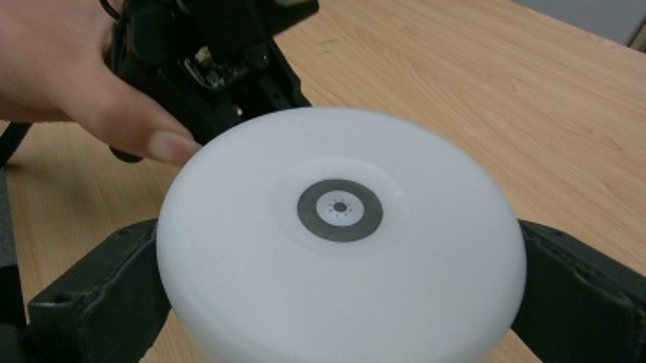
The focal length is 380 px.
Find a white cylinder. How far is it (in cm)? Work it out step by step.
Position in the image: (340, 247)
Opposite edges: (159, 265), (523, 265)
Apparent span = 523 - 159 = 364 px
Actual span: about 6.8 cm
Depth = focal length * actual span / apparent span = 380 * 6.8 / 364 = 7.1 cm
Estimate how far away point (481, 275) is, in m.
0.067
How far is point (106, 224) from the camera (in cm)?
23.9
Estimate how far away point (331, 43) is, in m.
0.411
